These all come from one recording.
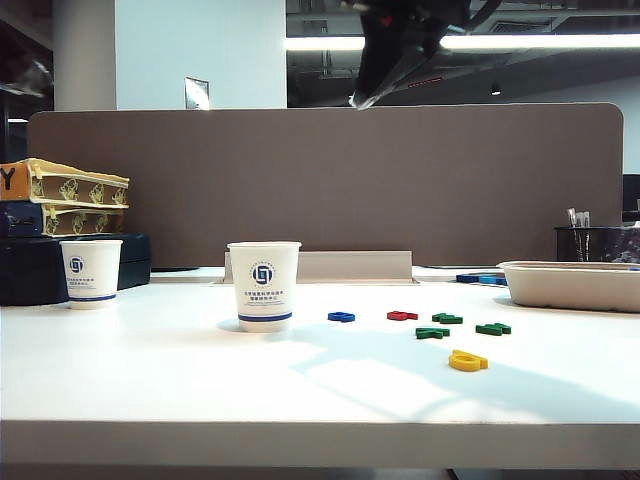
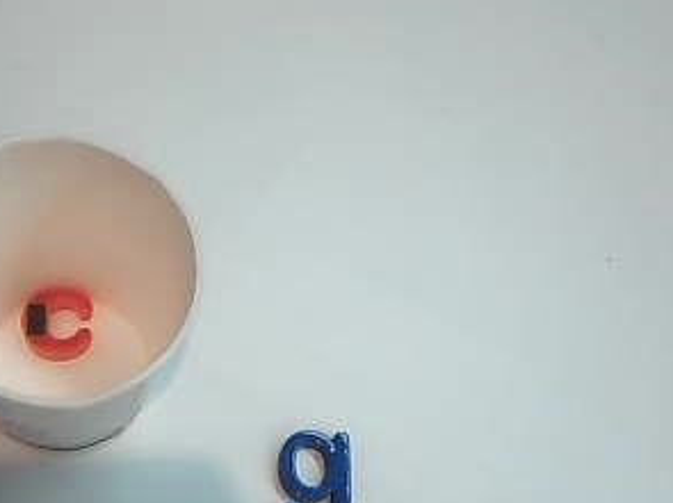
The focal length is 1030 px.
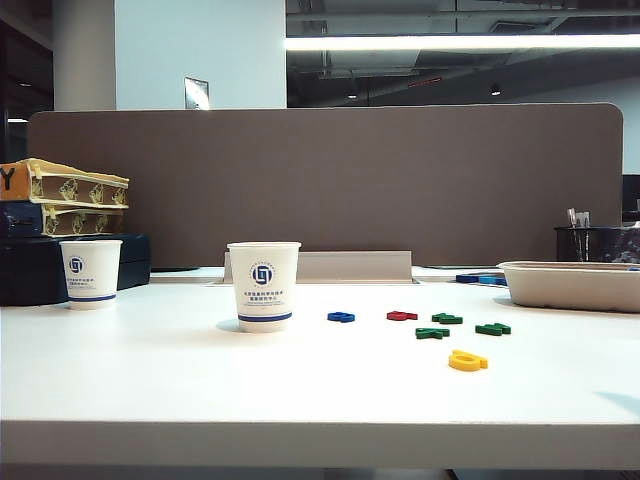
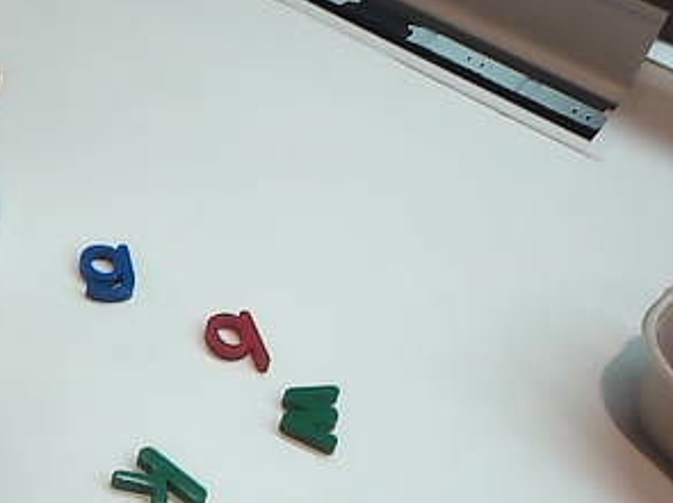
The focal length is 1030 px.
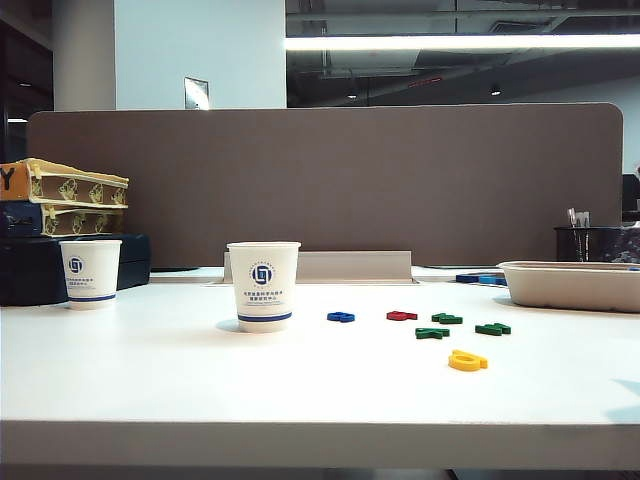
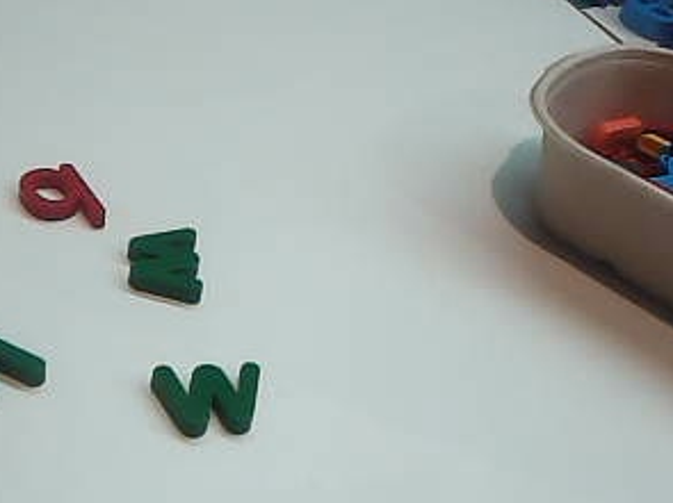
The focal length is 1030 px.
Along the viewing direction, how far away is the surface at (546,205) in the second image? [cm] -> The camera is 39.5 centimeters from the surface at (546,205) in the second image.
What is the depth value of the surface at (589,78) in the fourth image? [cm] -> Maybe 70.3 centimeters.
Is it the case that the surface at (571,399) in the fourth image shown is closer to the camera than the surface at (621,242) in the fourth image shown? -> yes
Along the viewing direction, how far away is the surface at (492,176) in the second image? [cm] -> Depth: 39.5 centimeters.
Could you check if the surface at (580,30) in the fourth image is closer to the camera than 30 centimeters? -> no
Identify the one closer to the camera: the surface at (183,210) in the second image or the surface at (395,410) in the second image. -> Pretty sure it's the surface at (183,210) in the second image.
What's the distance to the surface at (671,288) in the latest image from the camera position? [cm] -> Its depth is about 37.3 centimeters.
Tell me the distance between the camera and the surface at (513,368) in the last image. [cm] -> Somewhere near 34.3 centimeters.
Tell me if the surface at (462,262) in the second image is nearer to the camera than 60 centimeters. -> yes
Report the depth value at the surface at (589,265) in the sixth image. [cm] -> Around 39.5 centimeters.
